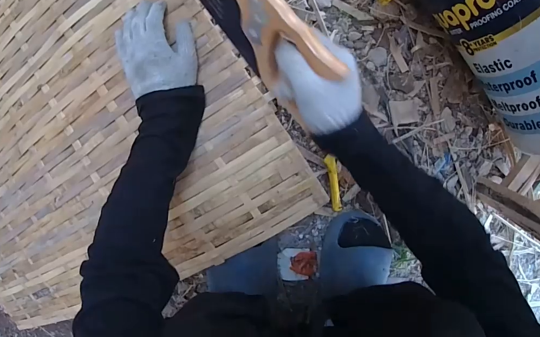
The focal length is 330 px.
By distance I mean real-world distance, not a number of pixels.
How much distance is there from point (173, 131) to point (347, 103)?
0.746 ft

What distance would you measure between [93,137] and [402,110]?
526 mm

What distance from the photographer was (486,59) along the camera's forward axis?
382 mm

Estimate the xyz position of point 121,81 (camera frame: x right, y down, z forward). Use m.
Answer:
(-0.235, -0.136, 0.477)

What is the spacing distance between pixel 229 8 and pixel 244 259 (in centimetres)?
40.0

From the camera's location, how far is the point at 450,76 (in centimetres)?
54.1

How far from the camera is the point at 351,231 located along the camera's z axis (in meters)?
0.571

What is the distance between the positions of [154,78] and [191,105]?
0.213 ft

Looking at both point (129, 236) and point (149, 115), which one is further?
point (149, 115)

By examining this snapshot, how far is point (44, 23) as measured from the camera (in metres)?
0.453

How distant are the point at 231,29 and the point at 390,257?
1.577 ft

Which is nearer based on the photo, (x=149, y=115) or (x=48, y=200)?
(x=149, y=115)

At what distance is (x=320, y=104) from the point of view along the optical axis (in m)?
0.338

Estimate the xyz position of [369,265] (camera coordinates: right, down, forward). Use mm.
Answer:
(179, 175, 557)

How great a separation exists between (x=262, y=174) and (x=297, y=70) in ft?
0.688

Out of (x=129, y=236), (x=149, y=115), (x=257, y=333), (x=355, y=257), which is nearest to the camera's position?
(x=129, y=236)

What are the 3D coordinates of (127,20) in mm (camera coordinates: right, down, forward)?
(-210, -219, 427)

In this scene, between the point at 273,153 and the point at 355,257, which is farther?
the point at 355,257

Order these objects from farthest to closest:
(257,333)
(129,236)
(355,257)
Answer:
1. (355,257)
2. (257,333)
3. (129,236)

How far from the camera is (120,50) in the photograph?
43.8 centimetres

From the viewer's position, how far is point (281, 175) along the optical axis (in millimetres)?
508

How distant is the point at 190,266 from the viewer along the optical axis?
1.819 feet

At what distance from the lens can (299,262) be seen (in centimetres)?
60.0
